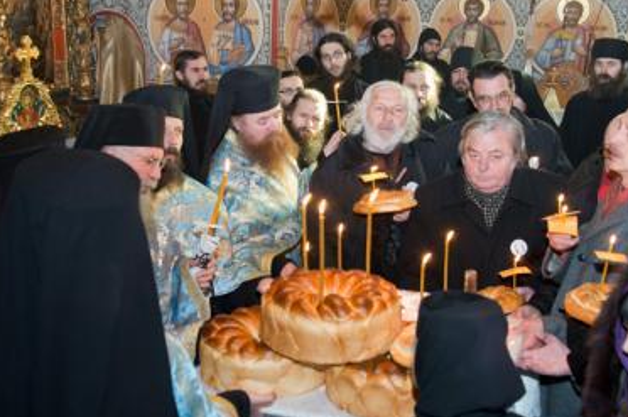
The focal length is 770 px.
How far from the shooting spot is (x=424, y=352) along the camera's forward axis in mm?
1993

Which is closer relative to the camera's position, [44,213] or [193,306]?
[44,213]

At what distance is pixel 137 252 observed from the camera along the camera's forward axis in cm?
188

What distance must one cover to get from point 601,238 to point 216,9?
8.07m

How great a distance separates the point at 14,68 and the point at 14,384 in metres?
6.77

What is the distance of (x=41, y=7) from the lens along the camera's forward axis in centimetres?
825

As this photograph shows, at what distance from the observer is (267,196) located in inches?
180

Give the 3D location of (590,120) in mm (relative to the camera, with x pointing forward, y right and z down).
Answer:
(7349, 2629, -836)

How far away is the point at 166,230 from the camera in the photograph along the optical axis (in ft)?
12.2

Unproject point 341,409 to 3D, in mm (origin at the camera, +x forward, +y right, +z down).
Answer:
(2888, 105, 758)

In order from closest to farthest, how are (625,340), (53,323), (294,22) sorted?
(53,323), (625,340), (294,22)

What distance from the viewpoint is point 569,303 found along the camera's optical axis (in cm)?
269

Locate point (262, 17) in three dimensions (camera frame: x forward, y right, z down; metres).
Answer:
(10.55, -0.70, -2.61)

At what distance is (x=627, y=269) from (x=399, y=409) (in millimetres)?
957

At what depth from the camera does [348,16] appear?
466 inches

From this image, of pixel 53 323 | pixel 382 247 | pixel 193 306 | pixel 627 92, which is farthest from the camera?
pixel 627 92

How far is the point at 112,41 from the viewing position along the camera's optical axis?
10.7m

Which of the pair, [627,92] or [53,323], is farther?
[627,92]

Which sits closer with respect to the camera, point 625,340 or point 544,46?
point 625,340

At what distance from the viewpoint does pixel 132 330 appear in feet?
6.14

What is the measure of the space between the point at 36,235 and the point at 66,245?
0.25 feet

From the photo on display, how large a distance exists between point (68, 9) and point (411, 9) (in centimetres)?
596

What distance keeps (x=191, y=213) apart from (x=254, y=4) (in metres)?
7.27
